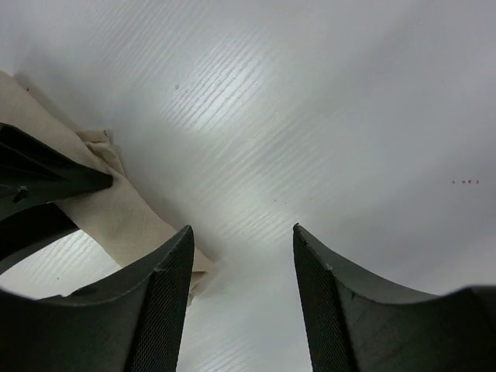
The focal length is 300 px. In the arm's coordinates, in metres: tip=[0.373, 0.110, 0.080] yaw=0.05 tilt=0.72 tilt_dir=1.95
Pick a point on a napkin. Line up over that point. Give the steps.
Napkin: pixel (116, 209)
Going straight down, the gripper lands at: (271, 196)
Error right in the picture: about -0.119 m
Error up in the picture: about -0.013 m
Picture right, in the arm's axes = (cos(yaw), sin(yaw)) = (cos(0.05), sin(0.05)) = (0.999, 0.050)
Picture up, in the arm's axes = (-sin(yaw), cos(yaw)) = (-0.050, 0.999)
Move = error right * picture right + error up * picture up = -0.119 * (0.999, 0.050) + (-0.013) * (-0.050, 0.999) = (-0.118, -0.019) m
Goal = tip + move = (0.373, 0.110) + (-0.118, -0.019) = (0.255, 0.091) m
Distance to move = sqrt((-0.118)^2 + (-0.019)^2) = 0.120 m
Lined up before the move (within 0.02 m)? 0.120 >= 0.02, so no
